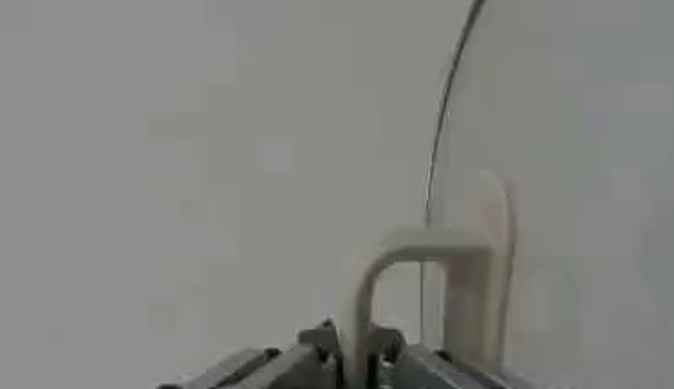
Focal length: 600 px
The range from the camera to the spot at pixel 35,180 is 63.4 cm.
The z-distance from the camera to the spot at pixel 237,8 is 54.6 cm.
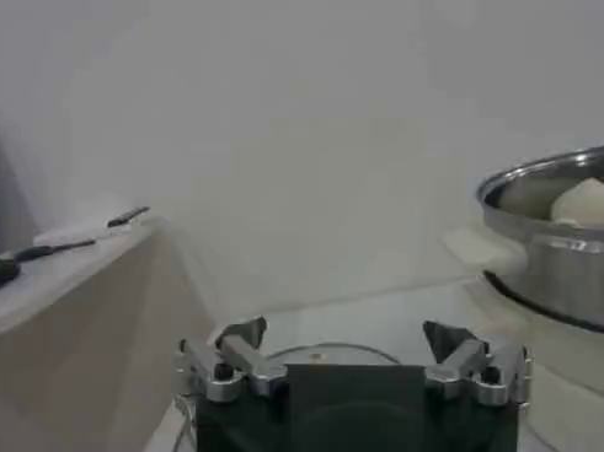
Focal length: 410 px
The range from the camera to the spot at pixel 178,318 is 78.3 cm.
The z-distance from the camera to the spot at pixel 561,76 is 57.6 cm.
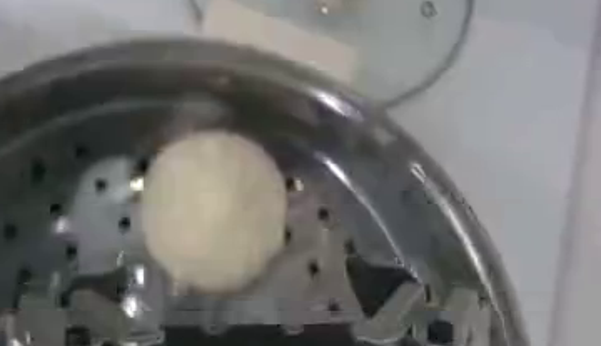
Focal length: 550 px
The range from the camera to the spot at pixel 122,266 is 26.3 cm.
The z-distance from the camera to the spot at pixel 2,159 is 24.8 cm.
